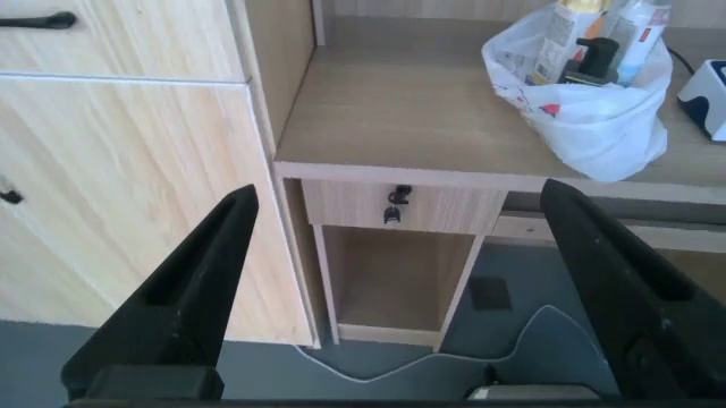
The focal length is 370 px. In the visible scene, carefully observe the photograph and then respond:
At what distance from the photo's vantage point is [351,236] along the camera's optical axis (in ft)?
3.342

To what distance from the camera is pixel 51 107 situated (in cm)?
42.5

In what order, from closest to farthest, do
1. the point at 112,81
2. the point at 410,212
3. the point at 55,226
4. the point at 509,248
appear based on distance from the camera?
1. the point at 112,81
2. the point at 410,212
3. the point at 55,226
4. the point at 509,248

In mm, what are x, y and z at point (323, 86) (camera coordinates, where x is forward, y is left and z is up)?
(572, 57, 192)

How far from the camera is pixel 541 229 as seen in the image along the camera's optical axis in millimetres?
545

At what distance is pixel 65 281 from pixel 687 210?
3.522ft

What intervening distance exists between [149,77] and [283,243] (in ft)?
0.972

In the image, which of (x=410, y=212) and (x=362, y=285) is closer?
(x=410, y=212)

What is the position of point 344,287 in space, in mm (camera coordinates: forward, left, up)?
(922, 41, -188)

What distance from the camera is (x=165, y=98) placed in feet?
1.340

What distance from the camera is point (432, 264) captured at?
974 mm

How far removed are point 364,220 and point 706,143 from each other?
1.566 ft

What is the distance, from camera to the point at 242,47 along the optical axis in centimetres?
37.0

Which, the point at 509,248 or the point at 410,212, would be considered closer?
the point at 410,212

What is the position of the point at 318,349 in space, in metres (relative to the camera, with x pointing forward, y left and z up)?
(0.948, 0.108, -0.352)

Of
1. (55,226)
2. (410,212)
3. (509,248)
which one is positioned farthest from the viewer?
(509,248)

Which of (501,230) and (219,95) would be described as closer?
(219,95)

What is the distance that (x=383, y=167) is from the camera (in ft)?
1.520

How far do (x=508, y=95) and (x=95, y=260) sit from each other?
72.3 cm

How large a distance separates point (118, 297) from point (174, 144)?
1.586 ft

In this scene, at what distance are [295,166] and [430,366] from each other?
2.273ft

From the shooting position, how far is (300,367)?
921 mm

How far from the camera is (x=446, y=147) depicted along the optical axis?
48.9cm
